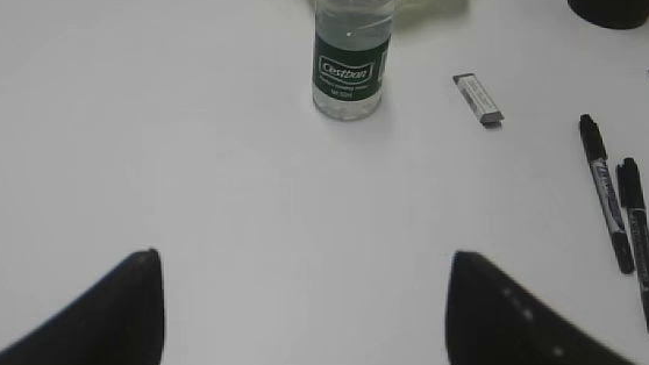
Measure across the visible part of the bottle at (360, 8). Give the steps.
Actual size ≈ 5.5 cm
Opposite edges: (316, 2), (392, 13)
Size in the image = √((392 − 316)² + (13 − 2)²) = 77 px
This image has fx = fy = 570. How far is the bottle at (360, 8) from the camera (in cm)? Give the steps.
Depth = focal length × actual size ÷ size in the image = 570 × 5.5 ÷ 77 = 40.7 cm
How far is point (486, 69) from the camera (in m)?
0.522
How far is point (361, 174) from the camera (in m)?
0.440
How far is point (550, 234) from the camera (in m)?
0.407
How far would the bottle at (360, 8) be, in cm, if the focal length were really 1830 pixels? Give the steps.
Depth = focal length × actual size ÷ size in the image = 1830 × 5.5 ÷ 77 = 130.7 cm
